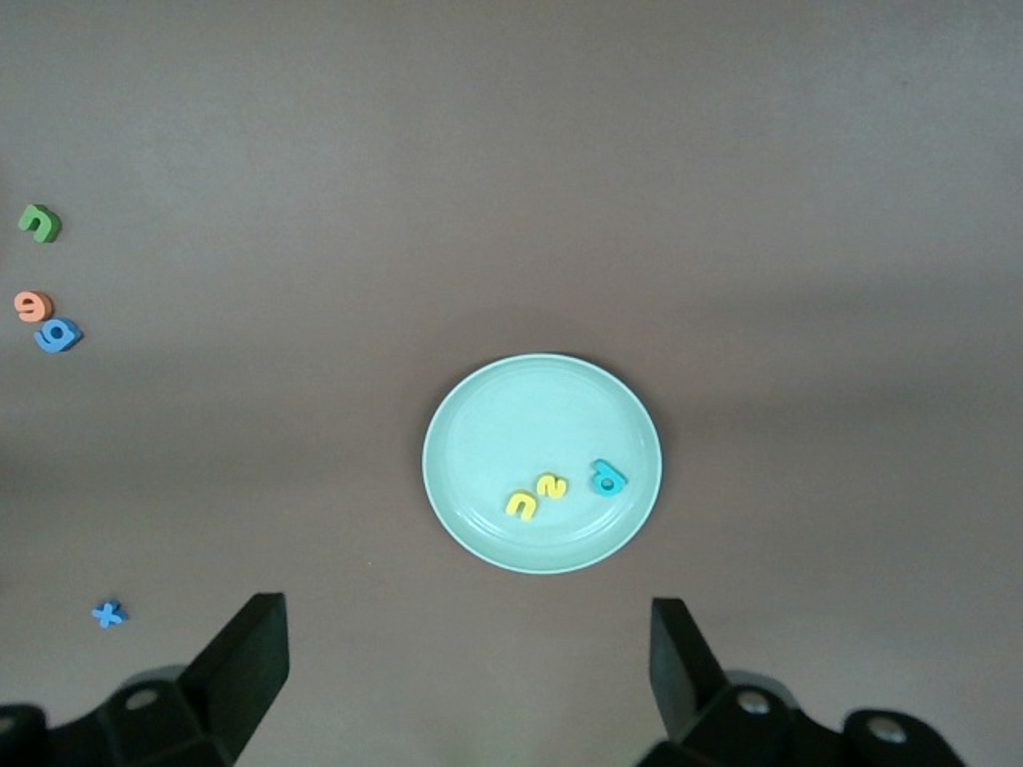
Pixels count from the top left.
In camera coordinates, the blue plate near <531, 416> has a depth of 52.2 cm.
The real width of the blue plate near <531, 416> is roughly 19.8 cm.
